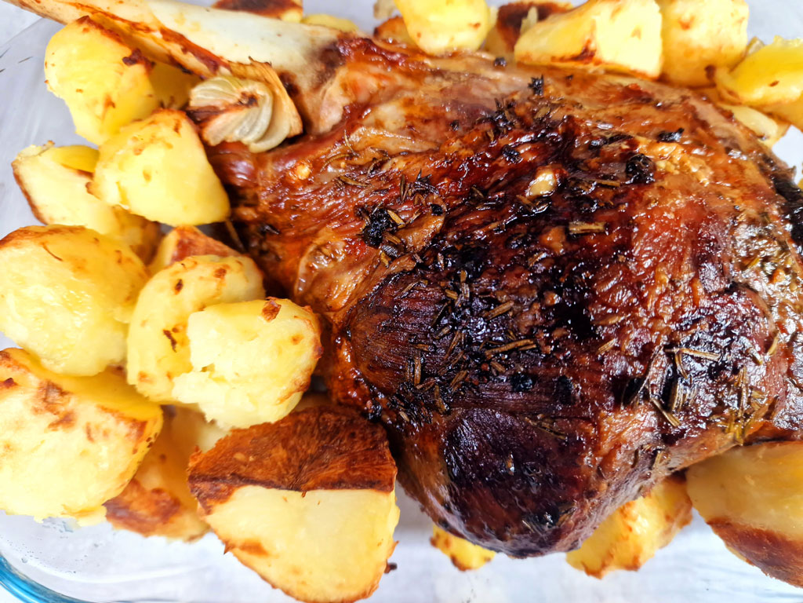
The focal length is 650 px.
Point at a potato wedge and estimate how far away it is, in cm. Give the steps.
Pixel: (249, 360)
Opposite edges: (179, 400), (317, 322)
Size in the image = √((317 - 179)² + (400 - 322)²) = 159 px
Actual size ≈ 4.9 cm
Depth = focal length × actual size / size in the image = 650 × 4.9 / 159 = 20.0 cm
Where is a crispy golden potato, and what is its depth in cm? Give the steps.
Pixel: (173, 313)
Opposite edges: (128, 381), (230, 257)
Size in the image = √((230 - 128)² + (381 - 257)²) = 161 px
Actual size ≈ 5.0 cm
Depth = focal length × actual size / size in the image = 650 × 5.0 / 161 = 20.2 cm
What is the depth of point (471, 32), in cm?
23.7
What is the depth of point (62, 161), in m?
0.225
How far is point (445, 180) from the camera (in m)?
0.213
